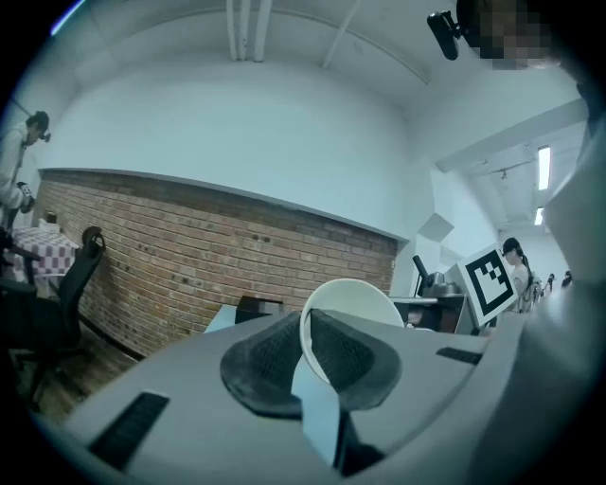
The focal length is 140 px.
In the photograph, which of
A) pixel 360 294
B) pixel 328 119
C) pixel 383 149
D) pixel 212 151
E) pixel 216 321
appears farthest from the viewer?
pixel 383 149

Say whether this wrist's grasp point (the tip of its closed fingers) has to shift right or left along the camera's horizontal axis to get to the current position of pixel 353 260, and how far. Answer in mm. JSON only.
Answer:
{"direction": "right", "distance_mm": 356}

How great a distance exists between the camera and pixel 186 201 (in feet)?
2.436

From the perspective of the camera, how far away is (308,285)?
3.012 ft

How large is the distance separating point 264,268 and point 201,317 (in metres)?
0.532

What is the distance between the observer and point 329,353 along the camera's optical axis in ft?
0.278

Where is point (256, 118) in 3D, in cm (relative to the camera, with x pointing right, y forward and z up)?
(-31.6, 74.7, 80.6)

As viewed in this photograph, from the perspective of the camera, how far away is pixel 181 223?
28.78 inches

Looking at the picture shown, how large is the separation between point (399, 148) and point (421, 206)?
633 mm

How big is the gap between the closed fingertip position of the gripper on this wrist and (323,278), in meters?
0.872

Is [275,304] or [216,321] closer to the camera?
[216,321]

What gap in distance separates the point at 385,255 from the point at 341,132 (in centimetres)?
104.3

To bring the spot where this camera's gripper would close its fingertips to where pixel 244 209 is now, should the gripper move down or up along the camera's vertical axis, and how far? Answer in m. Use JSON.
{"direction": "up", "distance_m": 0.248}

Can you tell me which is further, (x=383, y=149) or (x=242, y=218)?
(x=383, y=149)

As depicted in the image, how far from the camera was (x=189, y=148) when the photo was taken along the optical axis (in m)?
0.634

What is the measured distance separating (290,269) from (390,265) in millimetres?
858

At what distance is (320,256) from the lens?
95.3 cm

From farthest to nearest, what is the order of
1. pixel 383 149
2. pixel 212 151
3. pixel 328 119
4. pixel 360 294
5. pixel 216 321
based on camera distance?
pixel 383 149 > pixel 328 119 > pixel 212 151 > pixel 216 321 > pixel 360 294

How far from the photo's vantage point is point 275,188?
0.765 meters

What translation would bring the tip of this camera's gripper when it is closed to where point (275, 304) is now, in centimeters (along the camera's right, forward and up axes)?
(-18.3, 70.1, -32.9)

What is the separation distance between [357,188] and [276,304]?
35.82 inches

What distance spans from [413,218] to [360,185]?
1.797 feet

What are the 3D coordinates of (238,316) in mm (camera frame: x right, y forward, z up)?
(-312, 596, -359)

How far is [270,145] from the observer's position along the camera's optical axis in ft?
2.514

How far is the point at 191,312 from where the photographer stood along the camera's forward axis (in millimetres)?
713

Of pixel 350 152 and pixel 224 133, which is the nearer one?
pixel 224 133

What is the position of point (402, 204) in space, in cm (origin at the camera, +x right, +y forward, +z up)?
(81.0, 102.2, 30.3)
